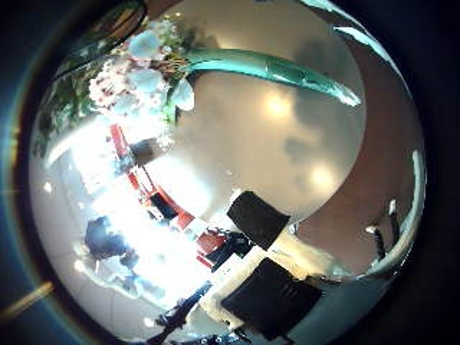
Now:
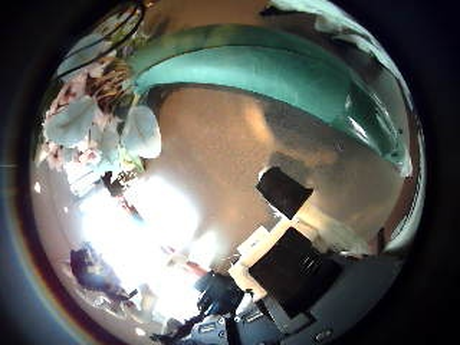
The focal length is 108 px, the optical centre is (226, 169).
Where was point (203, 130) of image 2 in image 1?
[222, 87]
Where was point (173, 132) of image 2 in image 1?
[204, 93]
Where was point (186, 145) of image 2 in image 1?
[212, 98]
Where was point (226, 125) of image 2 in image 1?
[233, 83]
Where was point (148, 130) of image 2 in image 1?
[187, 93]
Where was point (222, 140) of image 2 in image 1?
[231, 90]
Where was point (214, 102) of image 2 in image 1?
[227, 74]
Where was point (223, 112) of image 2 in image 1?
[231, 78]
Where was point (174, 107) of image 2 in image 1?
[205, 79]
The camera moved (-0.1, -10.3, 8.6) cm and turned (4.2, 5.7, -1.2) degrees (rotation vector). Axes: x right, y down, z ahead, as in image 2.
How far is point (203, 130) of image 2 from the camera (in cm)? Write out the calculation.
Match in image 1: (222, 87)
Lens distortion: too large to triangulate
Depth ≈ 9.3 cm
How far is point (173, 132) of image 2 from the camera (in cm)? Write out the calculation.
Match in image 1: (204, 93)
Lens distortion: too large to triangulate
Depth ≈ 11.1 cm
